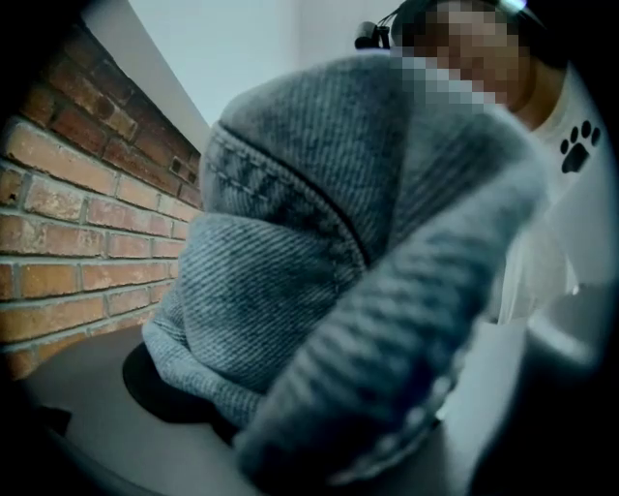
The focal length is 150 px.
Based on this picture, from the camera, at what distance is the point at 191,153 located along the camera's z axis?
0.330 metres

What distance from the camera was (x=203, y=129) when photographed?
0.235 m

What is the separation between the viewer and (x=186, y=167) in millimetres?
325

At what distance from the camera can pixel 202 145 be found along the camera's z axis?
0.958 feet
